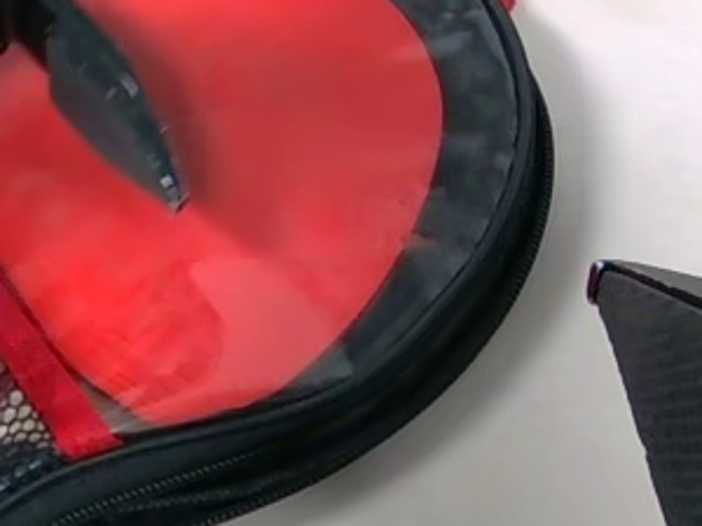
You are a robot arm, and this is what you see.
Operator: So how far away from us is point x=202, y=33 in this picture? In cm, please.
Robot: 25.9
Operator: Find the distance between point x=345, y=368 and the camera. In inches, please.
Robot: 8.4
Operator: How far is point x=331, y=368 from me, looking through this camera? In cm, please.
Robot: 21.2
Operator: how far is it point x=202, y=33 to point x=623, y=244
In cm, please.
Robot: 12.9
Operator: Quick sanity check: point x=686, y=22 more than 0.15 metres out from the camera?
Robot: Yes
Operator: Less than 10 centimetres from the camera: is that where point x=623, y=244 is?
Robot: No
